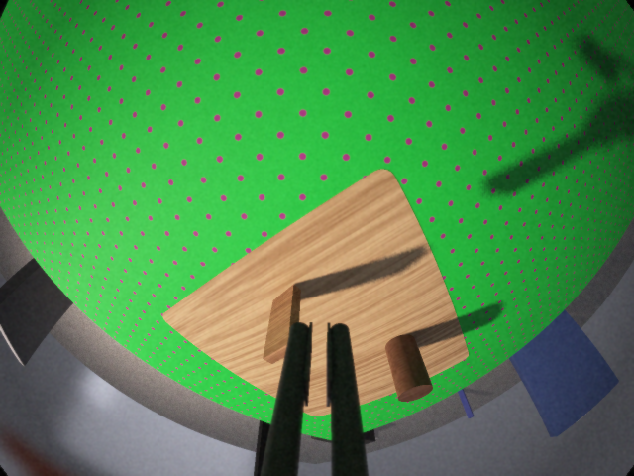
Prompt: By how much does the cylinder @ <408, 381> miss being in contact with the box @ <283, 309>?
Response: Approx. 5 inches.

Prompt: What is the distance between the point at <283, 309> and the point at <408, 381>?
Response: Approx. 5 inches.

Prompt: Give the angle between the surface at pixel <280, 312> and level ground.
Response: Approx. 90 deg.

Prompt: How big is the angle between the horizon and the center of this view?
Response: Approx. 63 deg.

